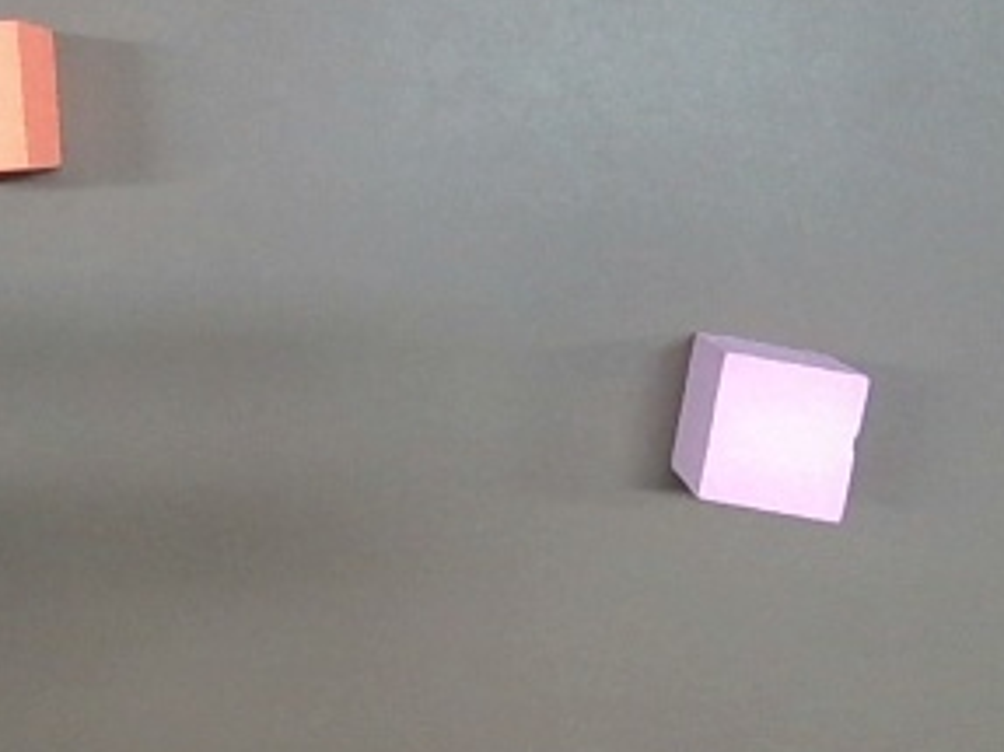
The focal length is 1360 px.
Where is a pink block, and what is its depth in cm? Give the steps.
Pixel: (771, 414)
Edges: (683, 412), (852, 444)
Apparent size = √((852 - 683)² + (444 - 412)²) = 172 px
Real size ≈ 6.8 cm
Distance = focal length × real size / apparent size = 1360 × 6.8 / 172 = 53.8 cm
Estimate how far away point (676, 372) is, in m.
0.601
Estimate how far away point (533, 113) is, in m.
0.590
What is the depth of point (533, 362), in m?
0.602
